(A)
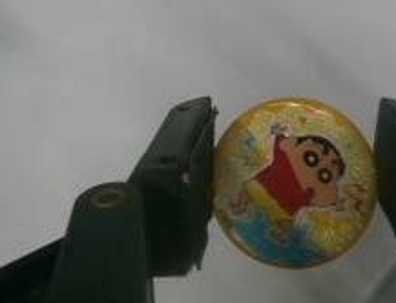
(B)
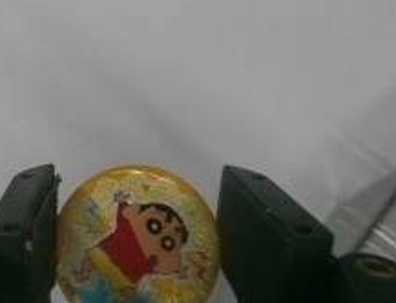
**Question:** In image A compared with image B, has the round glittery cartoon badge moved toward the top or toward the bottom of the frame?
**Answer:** toward the top

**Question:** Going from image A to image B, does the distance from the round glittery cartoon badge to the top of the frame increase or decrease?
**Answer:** increase

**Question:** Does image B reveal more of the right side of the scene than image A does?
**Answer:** yes

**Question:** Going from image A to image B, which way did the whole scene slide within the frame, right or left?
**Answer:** left

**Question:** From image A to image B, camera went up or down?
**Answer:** up

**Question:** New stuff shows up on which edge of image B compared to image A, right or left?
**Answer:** right

